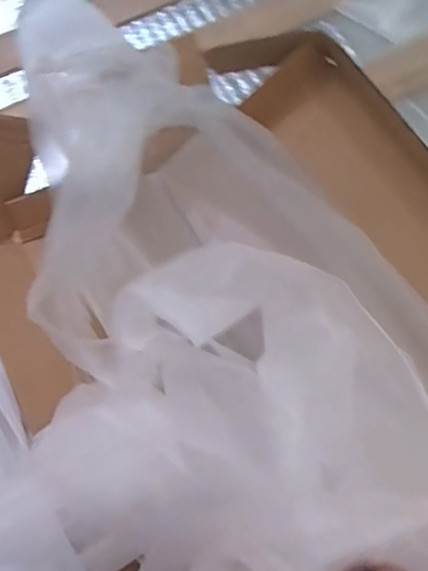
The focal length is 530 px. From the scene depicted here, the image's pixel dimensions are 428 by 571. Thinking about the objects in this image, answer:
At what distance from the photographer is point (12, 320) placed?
77.5cm

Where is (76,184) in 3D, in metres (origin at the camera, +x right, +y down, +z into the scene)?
(-0.161, -0.119, 0.609)

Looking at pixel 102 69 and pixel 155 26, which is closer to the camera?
pixel 102 69

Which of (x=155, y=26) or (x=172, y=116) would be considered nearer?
(x=172, y=116)

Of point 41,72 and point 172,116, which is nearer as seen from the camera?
point 41,72

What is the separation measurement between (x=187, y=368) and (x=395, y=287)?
332 millimetres

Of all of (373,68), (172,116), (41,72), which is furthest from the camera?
(373,68)

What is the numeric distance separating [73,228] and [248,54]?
1.226ft

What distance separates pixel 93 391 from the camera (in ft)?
1.99

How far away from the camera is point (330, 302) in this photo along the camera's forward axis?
1.746 feet

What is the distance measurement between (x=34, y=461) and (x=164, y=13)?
71.0 centimetres

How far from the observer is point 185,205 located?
2.478 feet

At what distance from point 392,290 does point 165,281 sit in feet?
1.16

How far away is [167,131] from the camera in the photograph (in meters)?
0.70

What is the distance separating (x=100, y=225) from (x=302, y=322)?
0.24 m

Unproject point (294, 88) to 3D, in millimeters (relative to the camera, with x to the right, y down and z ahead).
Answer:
(113, -277, 719)

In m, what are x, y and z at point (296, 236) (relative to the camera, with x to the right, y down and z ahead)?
(0.111, -0.067, 0.705)

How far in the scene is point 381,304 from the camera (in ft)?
2.49

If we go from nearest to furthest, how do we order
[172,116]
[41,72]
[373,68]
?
[41,72], [172,116], [373,68]

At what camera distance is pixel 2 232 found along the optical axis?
69.4cm

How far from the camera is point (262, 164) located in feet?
2.19

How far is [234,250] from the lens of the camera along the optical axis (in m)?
0.56

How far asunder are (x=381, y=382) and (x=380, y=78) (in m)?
0.58
